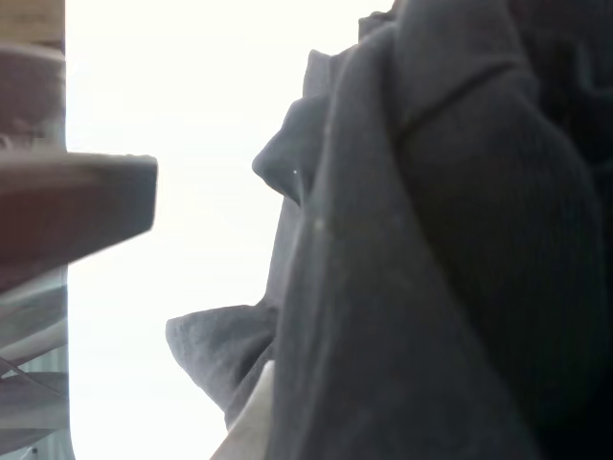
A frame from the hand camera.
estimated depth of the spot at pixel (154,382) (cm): 39
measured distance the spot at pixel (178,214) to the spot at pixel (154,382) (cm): 12
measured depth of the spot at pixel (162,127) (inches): 14
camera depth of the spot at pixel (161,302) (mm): 382
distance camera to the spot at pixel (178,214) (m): 0.36
